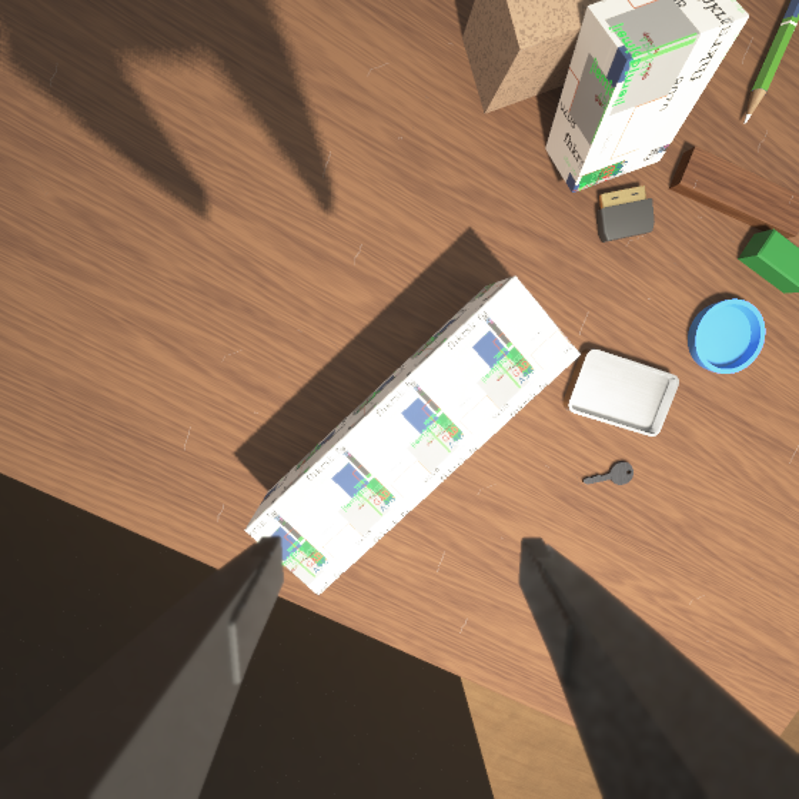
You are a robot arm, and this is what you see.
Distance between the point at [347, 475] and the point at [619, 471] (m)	0.228 meters
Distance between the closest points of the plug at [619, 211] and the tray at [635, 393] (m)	0.079 meters
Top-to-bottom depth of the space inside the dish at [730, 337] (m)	0.008 meters
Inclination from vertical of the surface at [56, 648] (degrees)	0°
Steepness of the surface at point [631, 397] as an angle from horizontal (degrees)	0°
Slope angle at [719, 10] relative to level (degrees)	27°
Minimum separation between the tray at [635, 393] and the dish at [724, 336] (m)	0.022 meters
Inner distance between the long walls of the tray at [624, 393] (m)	0.047 meters
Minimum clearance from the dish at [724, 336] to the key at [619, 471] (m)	0.095 meters
